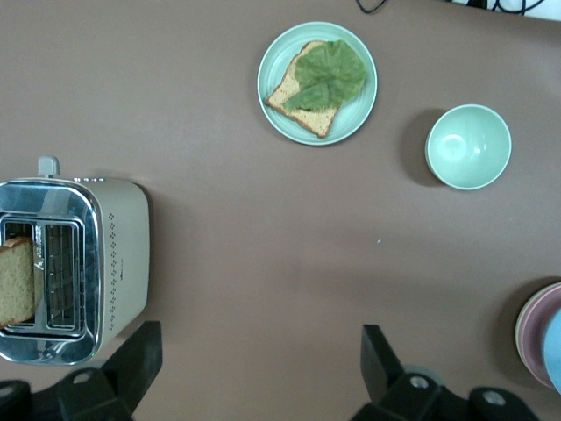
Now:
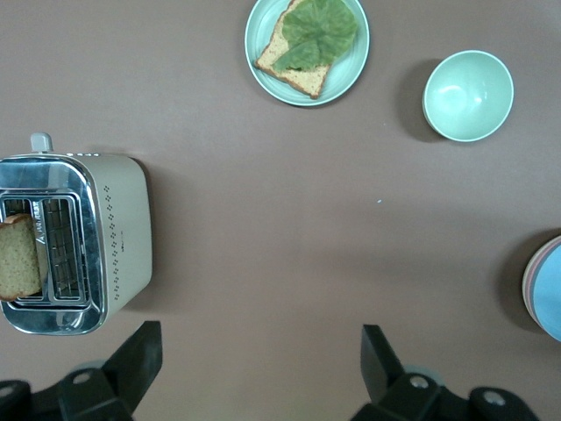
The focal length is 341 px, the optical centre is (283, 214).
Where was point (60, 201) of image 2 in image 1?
[62, 226]
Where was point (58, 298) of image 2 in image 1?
[50, 326]
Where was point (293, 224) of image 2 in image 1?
[293, 258]
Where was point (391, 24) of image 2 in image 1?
[398, 74]
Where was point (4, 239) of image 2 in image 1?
[2, 264]
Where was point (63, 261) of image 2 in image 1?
[59, 288]
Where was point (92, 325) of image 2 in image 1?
[83, 356]
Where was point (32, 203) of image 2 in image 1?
[35, 228]
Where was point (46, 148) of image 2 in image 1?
[53, 172]
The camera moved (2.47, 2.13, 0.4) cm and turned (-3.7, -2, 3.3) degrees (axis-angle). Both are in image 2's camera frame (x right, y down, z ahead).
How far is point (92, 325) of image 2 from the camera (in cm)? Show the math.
Match in image 1: (83, 356)
Lens distortion: small
Without the rotation = (83, 356) rotated by (3.7, 2, -3.3) degrees = (111, 339)
Disparity in x = 111 − 92 = 19 px
Pixels from centre = 111 − 283 = -172 px
Depth = (focal length × move right − pixels from centre × move ahead) ÷ disparity = (341 × 2.47 − (-172) × 0.4) ÷ 19 = (842.27 − (-68.8)) ÷ 19 = 911.07 ÷ 19 = 48.0 cm
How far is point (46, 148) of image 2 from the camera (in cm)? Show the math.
Match in image 1: (53, 172)
Lens distortion: small
Without the rotation = (53, 172) rotated by (3.7, 2, -3.3) degrees = (65, 164)
Disparity in x = 65 − 46 = 19 px
Pixels from centre = 65 − 283 = -218 px
Depth = (focal length × move right − pixels from centre × move ahead) ÷ disparity = (341 × 2.47 − (-218) × 0.4) ÷ 19 = (842.27 − (-87.2)) ÷ 19 = 929.47 ÷ 19 = 48.9 cm
